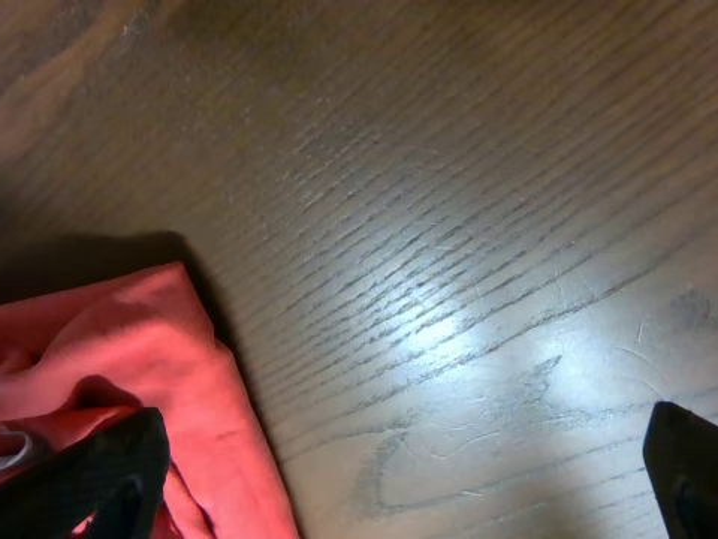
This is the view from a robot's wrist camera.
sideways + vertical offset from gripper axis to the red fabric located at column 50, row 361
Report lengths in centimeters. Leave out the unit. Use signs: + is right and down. [-13.5, 3.7]
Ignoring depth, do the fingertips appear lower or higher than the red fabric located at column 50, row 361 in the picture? lower
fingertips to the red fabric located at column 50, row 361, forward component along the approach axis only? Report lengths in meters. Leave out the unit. 0.079
